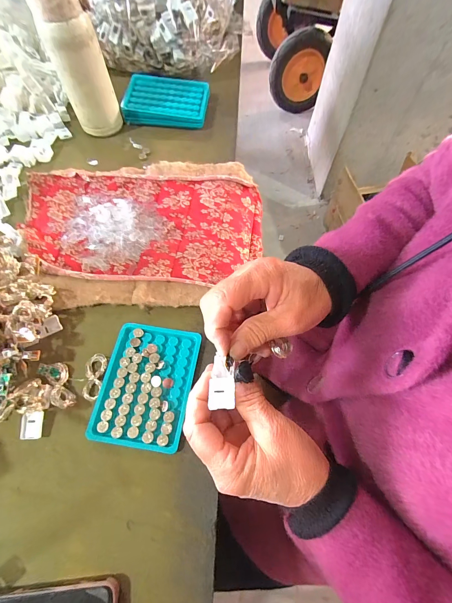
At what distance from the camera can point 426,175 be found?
1.022 ft

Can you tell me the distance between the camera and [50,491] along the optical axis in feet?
0.84

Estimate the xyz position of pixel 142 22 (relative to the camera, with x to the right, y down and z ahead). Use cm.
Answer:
(-13.2, -44.1, 52.0)

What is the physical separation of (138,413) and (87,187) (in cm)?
33.2

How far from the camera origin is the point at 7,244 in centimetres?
37.9

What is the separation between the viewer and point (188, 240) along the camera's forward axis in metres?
0.39

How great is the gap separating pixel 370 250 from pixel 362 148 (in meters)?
1.12

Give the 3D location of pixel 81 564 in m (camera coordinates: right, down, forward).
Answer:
(-0.129, 0.237, 0.227)

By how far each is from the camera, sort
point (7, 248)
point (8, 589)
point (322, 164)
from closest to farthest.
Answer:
point (8, 589), point (7, 248), point (322, 164)

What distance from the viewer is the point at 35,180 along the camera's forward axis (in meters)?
0.44

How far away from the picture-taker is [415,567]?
0.557 ft

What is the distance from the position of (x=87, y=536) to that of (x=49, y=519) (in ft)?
0.14

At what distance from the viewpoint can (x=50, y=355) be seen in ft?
1.06

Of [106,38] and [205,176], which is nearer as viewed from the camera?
[205,176]

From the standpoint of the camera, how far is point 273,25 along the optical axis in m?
1.83

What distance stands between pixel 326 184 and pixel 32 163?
117.7cm

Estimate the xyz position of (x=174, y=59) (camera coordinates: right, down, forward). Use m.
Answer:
(-0.087, -0.409, 0.547)

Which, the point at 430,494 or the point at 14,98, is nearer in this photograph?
the point at 430,494

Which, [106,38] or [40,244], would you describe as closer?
[40,244]

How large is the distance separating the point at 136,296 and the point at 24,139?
0.36 meters

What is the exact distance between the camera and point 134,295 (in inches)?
13.64

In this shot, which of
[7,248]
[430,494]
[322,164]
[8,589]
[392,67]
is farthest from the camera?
[322,164]

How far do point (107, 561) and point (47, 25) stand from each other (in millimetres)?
589
